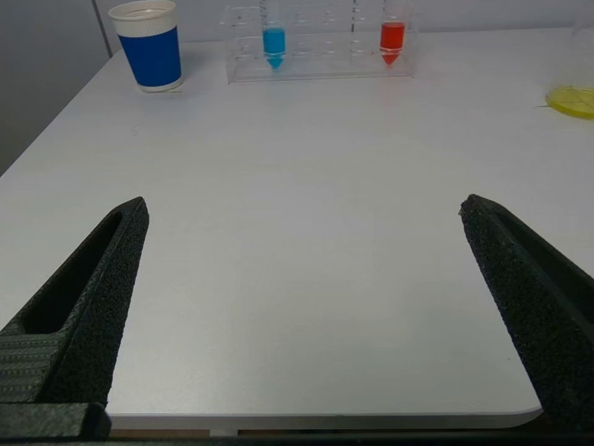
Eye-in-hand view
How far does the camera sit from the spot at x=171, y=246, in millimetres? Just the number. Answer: 297
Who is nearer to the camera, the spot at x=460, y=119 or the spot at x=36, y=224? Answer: spot at x=36, y=224
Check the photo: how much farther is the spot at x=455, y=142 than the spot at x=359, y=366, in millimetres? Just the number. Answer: 169
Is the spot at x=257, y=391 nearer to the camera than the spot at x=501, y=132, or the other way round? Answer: spot at x=257, y=391
